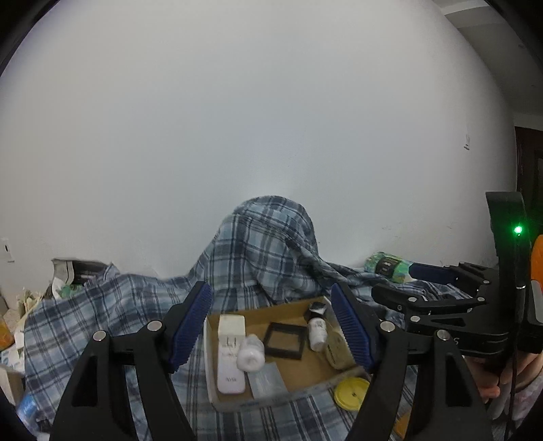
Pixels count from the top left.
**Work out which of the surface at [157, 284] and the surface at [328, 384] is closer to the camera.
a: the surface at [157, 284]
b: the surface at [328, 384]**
b

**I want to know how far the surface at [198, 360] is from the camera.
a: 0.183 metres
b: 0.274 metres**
b

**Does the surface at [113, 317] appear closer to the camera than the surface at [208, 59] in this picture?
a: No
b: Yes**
b

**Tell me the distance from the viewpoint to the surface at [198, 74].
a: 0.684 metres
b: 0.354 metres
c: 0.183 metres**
b

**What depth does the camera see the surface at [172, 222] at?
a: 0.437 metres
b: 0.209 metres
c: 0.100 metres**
a

